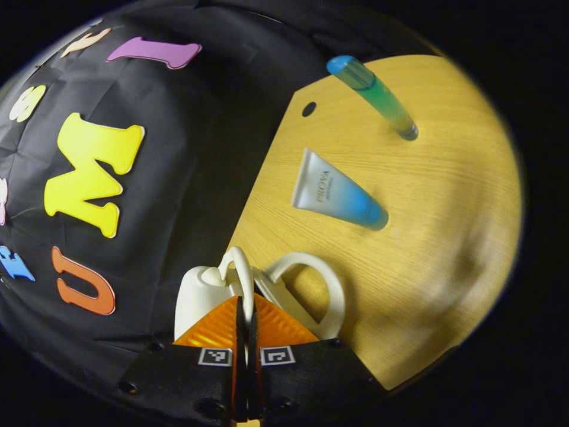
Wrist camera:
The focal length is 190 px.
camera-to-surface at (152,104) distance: 0.312 m
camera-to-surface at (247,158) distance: 0.475 m
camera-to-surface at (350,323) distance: 0.188 m
